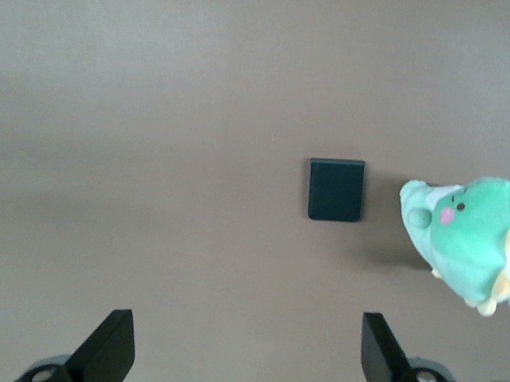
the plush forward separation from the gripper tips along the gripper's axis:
18.9 cm
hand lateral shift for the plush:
right 19.8 cm
